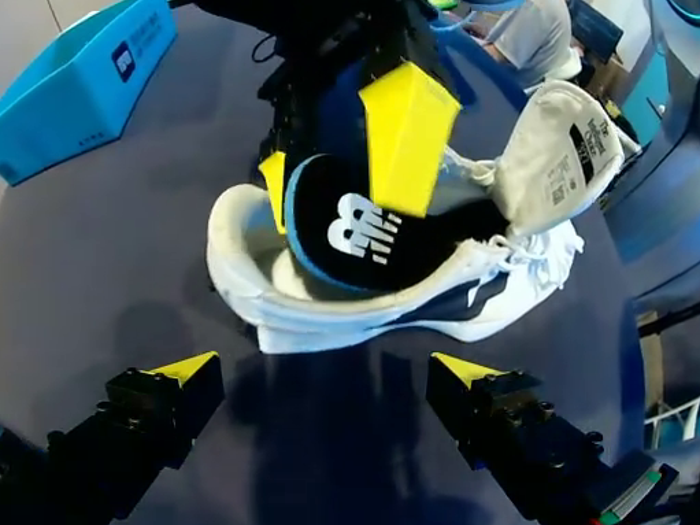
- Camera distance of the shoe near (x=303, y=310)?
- 13.0 cm
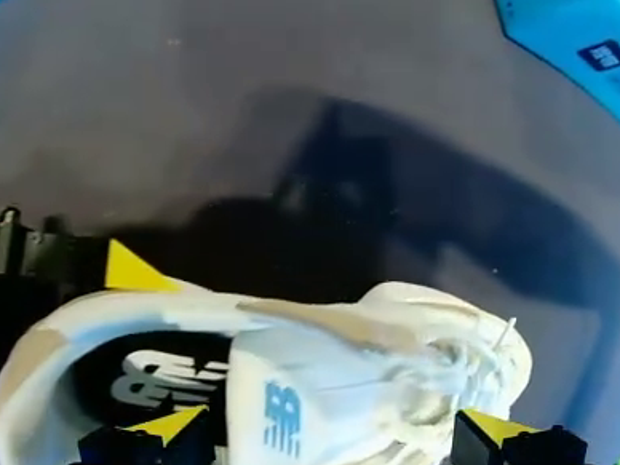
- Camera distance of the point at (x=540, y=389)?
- 25.4 cm
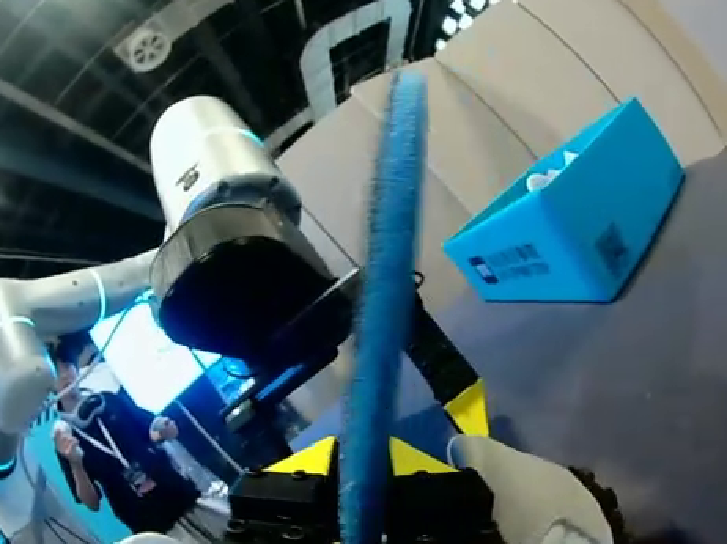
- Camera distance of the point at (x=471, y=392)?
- 12.9 cm
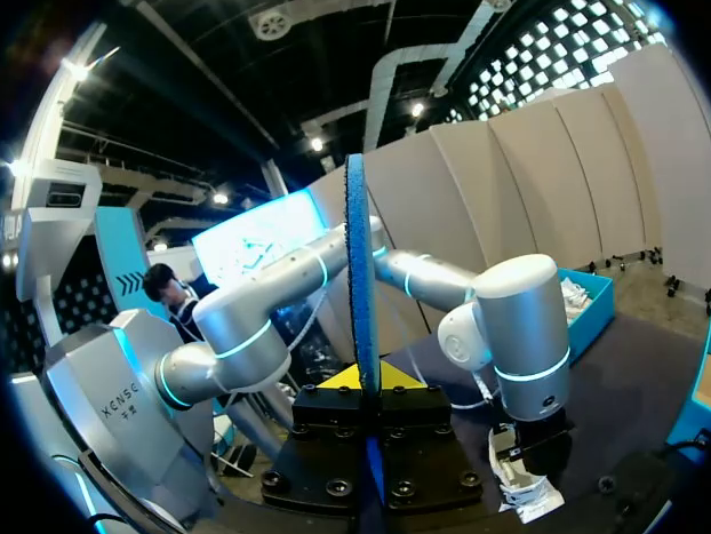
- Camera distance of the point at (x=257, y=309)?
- 36.4 cm
